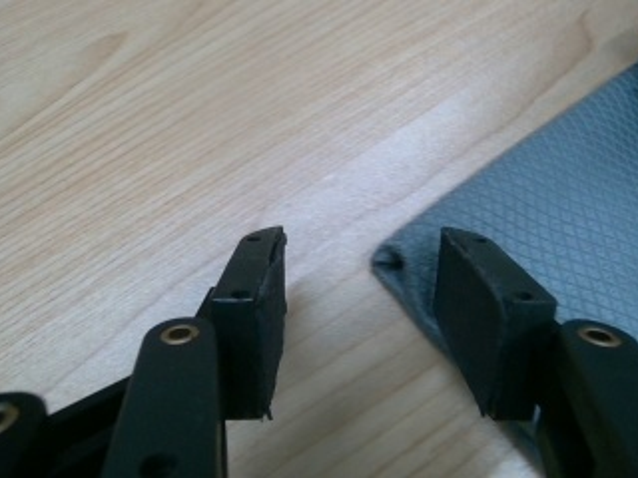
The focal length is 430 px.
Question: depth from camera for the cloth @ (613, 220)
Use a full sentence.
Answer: From the lens, the cloth @ (613, 220) is about 12 centimeters away.

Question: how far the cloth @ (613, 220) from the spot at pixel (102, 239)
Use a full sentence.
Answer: The spot at pixel (102, 239) lies at a distance from the cloth @ (613, 220) of about 14 centimeters.

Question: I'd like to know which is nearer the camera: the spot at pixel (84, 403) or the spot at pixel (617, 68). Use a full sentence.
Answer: In the depth comparison of the spot at pixel (84, 403) and the spot at pixel (617, 68), the closer one is the spot at pixel (84, 403).

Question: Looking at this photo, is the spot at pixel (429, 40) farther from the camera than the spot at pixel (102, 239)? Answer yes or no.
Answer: yes

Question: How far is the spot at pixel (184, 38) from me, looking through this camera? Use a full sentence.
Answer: The distance between the lens and the spot at pixel (184, 38) is 15 centimeters.

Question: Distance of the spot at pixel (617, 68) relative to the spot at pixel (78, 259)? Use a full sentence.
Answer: A straight line from the spot at pixel (78, 259) to the spot at pixel (617, 68) would be 18 centimeters long.

